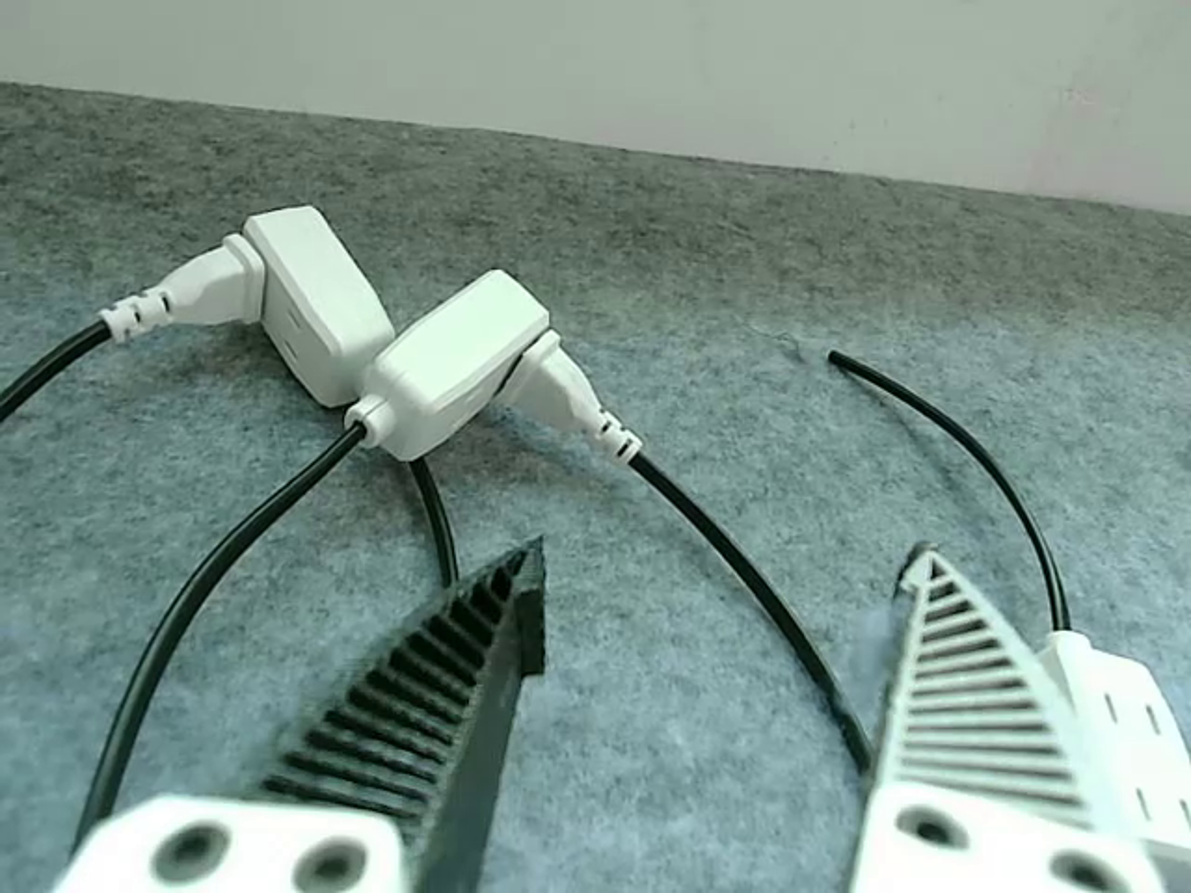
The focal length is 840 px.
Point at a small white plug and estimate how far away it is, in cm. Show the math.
Position in the image: (440, 373)
Opposite edges: (411, 328), (483, 406)
Size in pixels = √((483 − 411)² + (406 − 328)²) = 106 px
Real size ≈ 2.6 cm
Depth = focal length × real size / size in pixels = 840 × 2.6 / 106 = 20.6 cm
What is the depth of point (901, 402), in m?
0.292
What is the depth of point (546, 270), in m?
0.290
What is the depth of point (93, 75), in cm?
29.4
